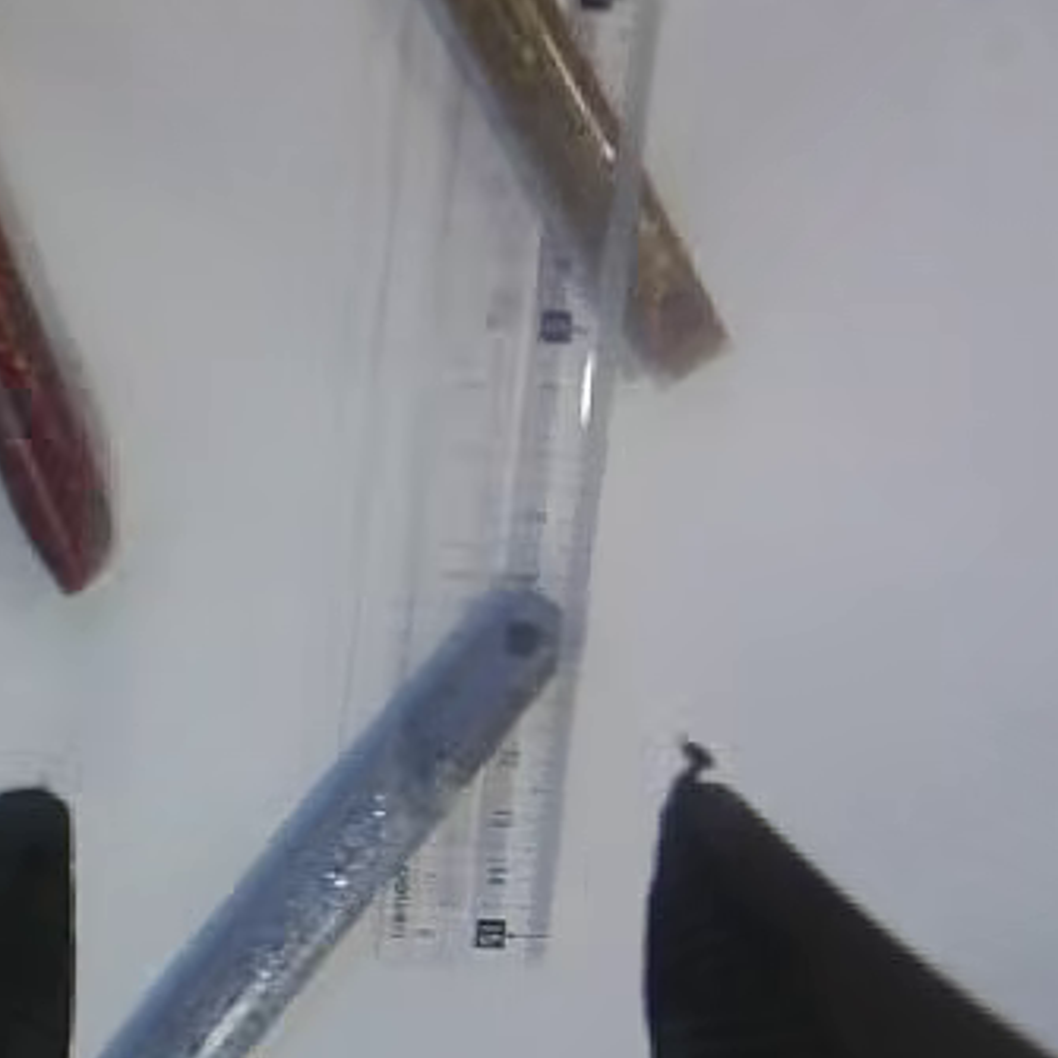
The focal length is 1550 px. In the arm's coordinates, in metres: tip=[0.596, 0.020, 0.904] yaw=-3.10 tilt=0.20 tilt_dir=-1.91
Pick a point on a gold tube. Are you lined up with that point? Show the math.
Gold tube: at (541, 48)
Spot straight below the gripper: (292, 526)
Gap right in the picture ≈ 0.037 m
Gap up in the picture ≈ 0.076 m
Picture right, in the arm's axes = (cos(yaw), sin(yaw)) = (cos(-3.10), sin(-3.10)) = (-0.999, -0.042)
Picture up, in the arm's axes = (-sin(yaw), cos(yaw)) = (0.042, -0.999)
Move = gap right · picture right + gap up · picture up = 0.037 · (-0.999, -0.042) + 0.076 · (0.042, -0.999) = (-0.034, -0.077) m
New position = tip + move = (0.596, 0.020) + (-0.034, -0.077) = (0.562, -0.057) m
Length of the move = √((-0.034)² + (-0.077)²) = 0.084 m
Lined up (within 0.02 m)? 0.084 ≥ 0.02, so no
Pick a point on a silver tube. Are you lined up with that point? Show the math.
Silver tube: at (307, 901)
Spot straight below the gripper: (292, 526)
Gap right in the picture ≈ 0.001 m
Gap up in the picture ≈ -0.061 m
Picture right, in the arm's axes = (cos(yaw), sin(yaw)) = (cos(-3.10), sin(-3.10)) = (-0.999, -0.042)
Picture up, in the arm's axes = (-sin(yaw), cos(yaw)) = (0.042, -0.999)
Move = gap right · picture right + gap up · picture up = 0.001 · (-0.999, -0.042) + (-0.061) · (0.042, -0.999) = (-0.004, 0.061) m
New position = tip + move = (0.596, 0.020) + (-0.004, 0.061) = (0.592, 0.081) m
Length of the move = √((-0.004)² + 0.061²) = 0.061 m
Lined up (within 0.02 m)? 0.061 ≥ 0.02, so no
